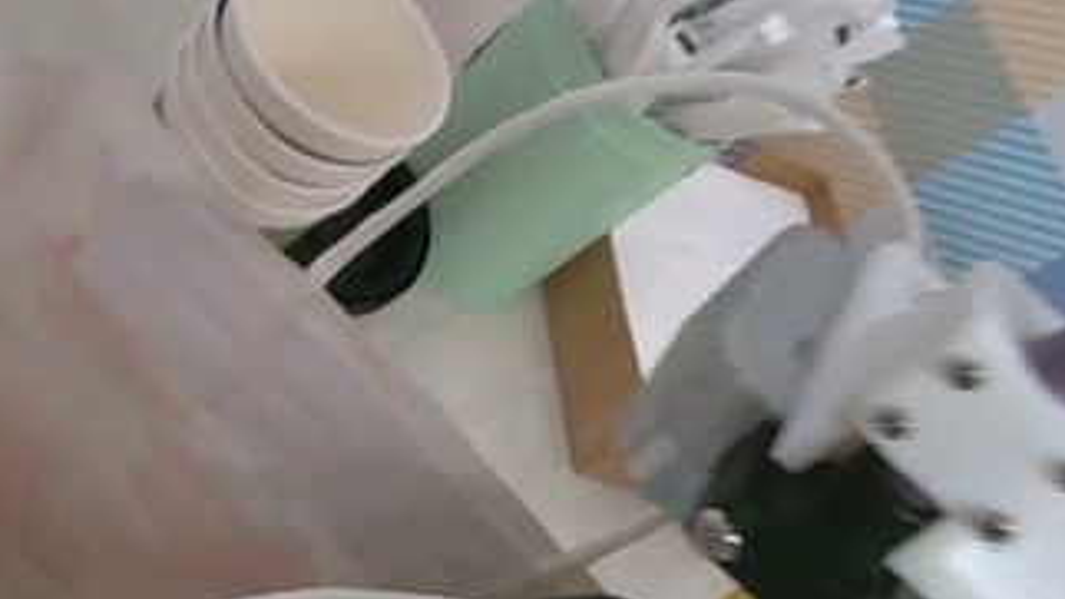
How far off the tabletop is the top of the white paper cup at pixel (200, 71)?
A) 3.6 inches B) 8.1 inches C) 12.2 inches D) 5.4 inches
D

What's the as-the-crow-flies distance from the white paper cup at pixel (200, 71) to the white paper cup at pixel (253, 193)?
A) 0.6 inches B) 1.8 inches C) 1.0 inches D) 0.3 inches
B

